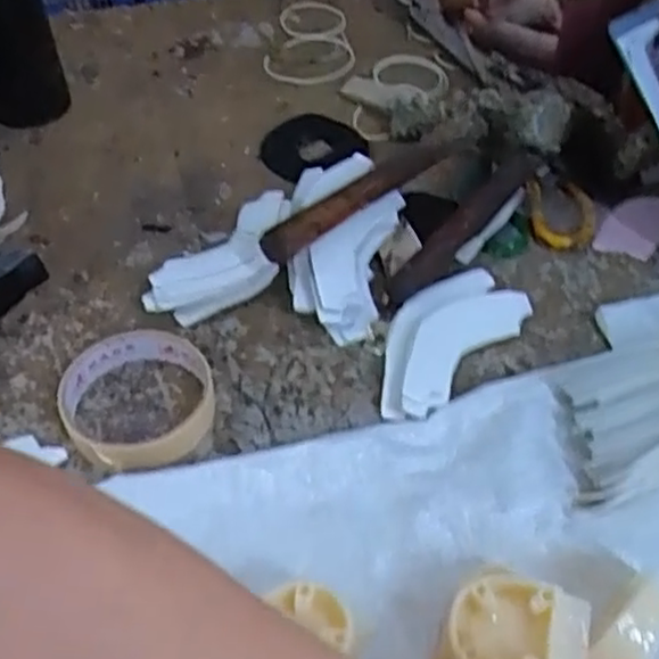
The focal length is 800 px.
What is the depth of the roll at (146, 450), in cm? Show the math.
Edges: (56, 401), (215, 401)
Real size ~ 9.3 cm
Size in the image = 215 - 56 = 159 px
Depth = focal length * real size / size in the image = 800 * 9.3 / 159 = 46.8 cm
